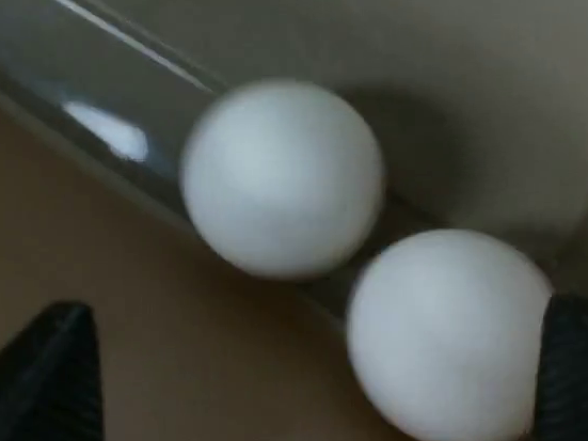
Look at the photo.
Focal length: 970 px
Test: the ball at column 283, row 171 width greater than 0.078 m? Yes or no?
No.

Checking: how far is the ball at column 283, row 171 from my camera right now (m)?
The camera is 0.178 m from the ball at column 283, row 171.

